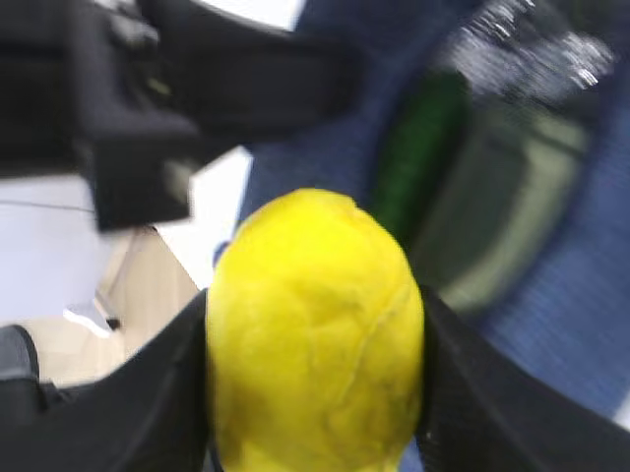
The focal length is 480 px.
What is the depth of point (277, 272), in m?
0.092
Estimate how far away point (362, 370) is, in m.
0.092
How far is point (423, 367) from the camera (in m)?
0.101
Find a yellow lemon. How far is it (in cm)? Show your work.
Position in the image: (313, 324)
Edges: (207, 330), (422, 330)
Span in the image = 422 - 207 = 215 px
True span ≈ 4.4 cm
Distance from the camera = focal length × true span / span in the image = 480 × 4.4 / 215 = 9.8 cm
